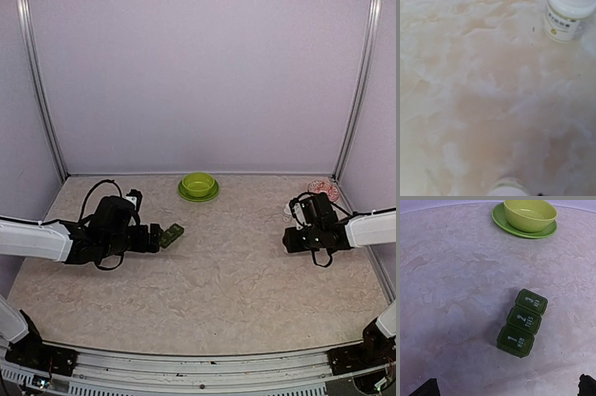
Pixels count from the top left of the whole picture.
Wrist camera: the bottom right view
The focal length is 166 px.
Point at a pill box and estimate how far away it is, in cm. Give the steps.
Position in the image: (522, 322)
Endpoints: (509, 313), (539, 326)
Size in pixels = sqrt((539 - 509)^2 + (326 - 313)^2) = 33 px
Physical size ≈ 4.2 cm
Depth = focal length * physical size / size in pixels = 166 * 4.2 / 33 = 21.1 cm
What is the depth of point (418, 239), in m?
0.28
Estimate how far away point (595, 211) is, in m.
0.51
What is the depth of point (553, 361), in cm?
21.0
